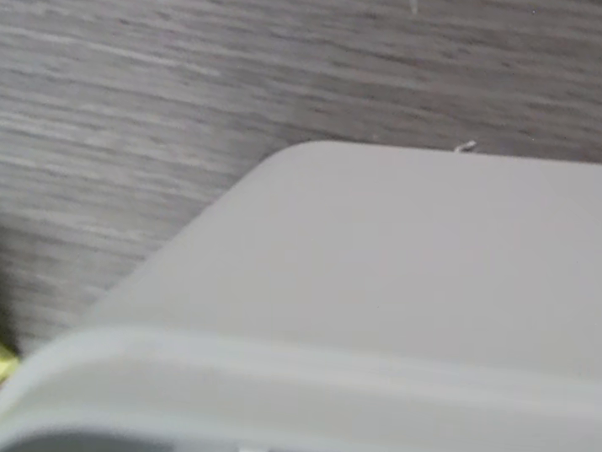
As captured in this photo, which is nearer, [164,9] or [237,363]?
[237,363]

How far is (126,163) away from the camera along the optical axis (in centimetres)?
11.6

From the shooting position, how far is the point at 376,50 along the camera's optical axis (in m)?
0.090

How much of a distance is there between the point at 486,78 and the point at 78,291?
0.305 ft

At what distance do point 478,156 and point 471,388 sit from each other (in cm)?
4.9

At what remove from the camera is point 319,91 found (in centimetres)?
9.7

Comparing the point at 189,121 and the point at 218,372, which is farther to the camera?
the point at 189,121

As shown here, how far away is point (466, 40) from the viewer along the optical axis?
84 mm

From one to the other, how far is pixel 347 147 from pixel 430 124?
15mm

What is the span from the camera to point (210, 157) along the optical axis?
0.359 feet

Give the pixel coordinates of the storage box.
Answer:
(586, 329)

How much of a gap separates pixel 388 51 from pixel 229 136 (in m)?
0.033

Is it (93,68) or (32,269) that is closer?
(93,68)

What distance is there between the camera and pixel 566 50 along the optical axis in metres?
0.079

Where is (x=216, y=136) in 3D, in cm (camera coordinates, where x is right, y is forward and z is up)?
(-1.4, 10.7, 1.6)

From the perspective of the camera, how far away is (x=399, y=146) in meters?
0.096

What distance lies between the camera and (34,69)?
11.4 cm

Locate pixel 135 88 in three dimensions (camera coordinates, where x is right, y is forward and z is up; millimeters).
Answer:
(-28, 109, 24)
